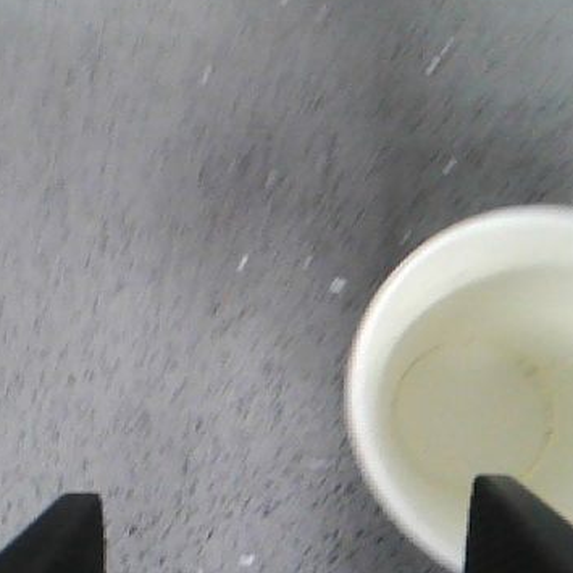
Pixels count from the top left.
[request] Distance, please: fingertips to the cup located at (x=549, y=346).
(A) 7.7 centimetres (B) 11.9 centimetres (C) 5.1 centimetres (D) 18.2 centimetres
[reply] D
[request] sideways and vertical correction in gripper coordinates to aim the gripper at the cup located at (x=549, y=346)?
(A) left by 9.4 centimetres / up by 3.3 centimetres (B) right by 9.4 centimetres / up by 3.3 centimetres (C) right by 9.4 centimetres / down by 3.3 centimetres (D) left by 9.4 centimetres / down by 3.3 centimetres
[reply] C
